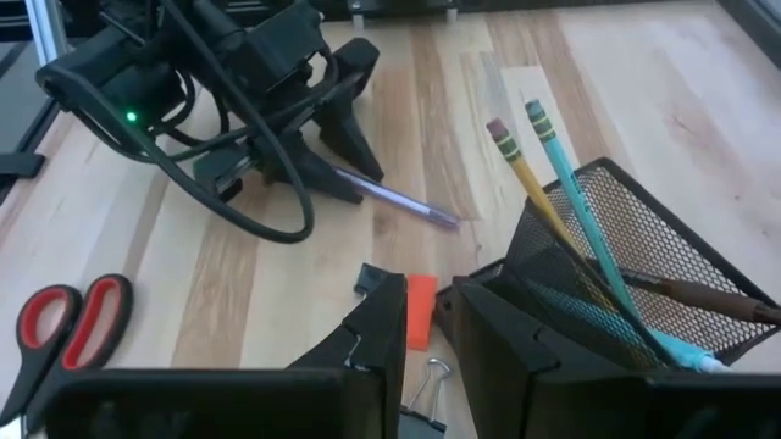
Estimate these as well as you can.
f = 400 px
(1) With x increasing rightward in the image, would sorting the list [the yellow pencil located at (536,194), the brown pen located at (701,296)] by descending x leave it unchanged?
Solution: no
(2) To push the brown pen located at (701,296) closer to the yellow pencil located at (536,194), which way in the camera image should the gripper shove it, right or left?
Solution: left
